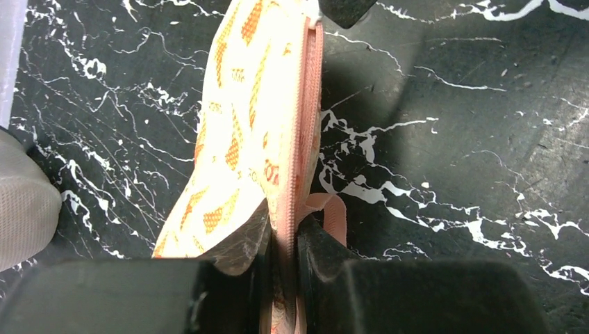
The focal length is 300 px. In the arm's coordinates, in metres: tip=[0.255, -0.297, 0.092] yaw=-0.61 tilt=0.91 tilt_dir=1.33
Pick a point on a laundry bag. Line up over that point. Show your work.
Laundry bag: pixel (243, 124)
Where the gripper would land: (335, 190)
Gap right in the image ≈ -0.020 m
Gap up in the image ≈ 0.041 m
Image right, in the arm's axes = (cos(yaw), sin(yaw)) = (cos(-0.61), sin(-0.61)) = (0.820, -0.573)
Image up, in the arm's axes = (-sin(yaw), cos(yaw)) = (0.573, 0.820)
Move = gap right · image right + gap up · image up = -0.020 · (0.820, -0.573) + 0.041 · (0.573, 0.820) = (0.007, 0.045) m
Target = tip + move = (0.255, -0.297) + (0.007, 0.045) = (0.262, -0.252) m
Distance to move = √(0.007² + 0.045²) = 0.046 m
Already lined up (within 0.02 m)? 0.046 ≥ 0.02, so no
